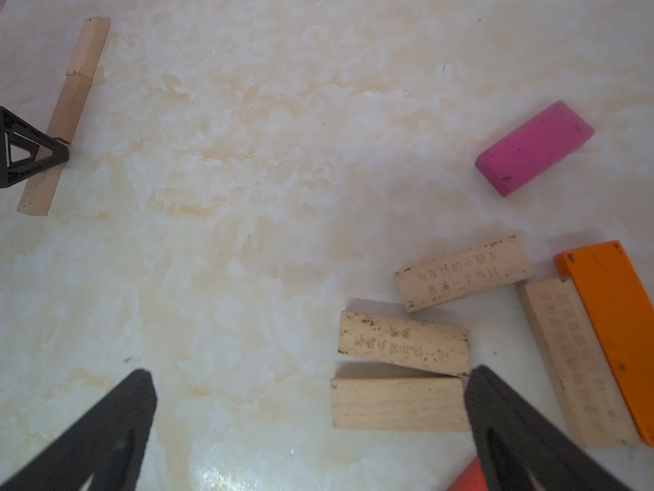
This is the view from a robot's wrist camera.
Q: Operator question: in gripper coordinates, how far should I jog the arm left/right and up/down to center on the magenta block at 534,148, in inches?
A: right by 5.6 in / up by 1.0 in
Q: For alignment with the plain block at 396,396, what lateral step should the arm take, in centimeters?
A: right by 5.2 cm
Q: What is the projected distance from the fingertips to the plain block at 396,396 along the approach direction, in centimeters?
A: 5.9 cm
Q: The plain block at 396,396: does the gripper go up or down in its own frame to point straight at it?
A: down
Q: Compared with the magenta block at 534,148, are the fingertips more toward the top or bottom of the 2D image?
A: bottom
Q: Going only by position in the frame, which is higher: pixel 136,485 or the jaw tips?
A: the jaw tips
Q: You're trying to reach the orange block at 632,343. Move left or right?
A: right
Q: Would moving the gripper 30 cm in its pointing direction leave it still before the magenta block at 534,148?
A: nope
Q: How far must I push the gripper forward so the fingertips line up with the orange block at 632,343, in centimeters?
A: 5.6 cm
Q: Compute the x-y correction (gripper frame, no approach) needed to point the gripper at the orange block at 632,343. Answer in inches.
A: right by 6.5 in / down by 1.8 in
